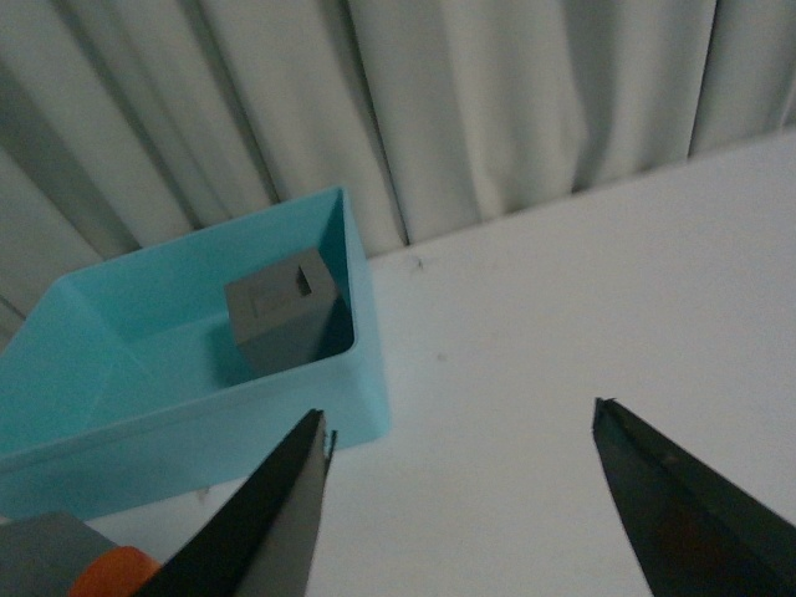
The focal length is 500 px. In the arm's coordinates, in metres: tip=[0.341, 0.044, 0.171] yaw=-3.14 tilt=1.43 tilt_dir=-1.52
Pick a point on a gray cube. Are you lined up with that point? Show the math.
Gray cube: pixel (289, 311)
Going straight down, the gripper lands: below the image
Offset right in the image ≈ -0.143 m
Offset up in the image ≈ 0.236 m
Image right, in the arm's axes = (cos(yaw), sin(yaw)) = (cos(-3.14), sin(-3.14)) = (-1.000, -0.002)
Image up, in the arm's axes = (-sin(yaw), cos(yaw)) = (0.002, -1.000)
Move = offset right × image right + offset up × image up = -0.143 × (-1.000, -0.002) + 0.236 × (0.002, -1.000) = (0.143, -0.236) m
Target = tip + move = (0.341, 0.044) + (0.143, -0.236) = (0.484, -0.192) m
Length of the move = √(0.143² + (-0.236)²) = 0.276 m
Lined up (within 0.02 m)? 0.276 ≥ 0.02, so no
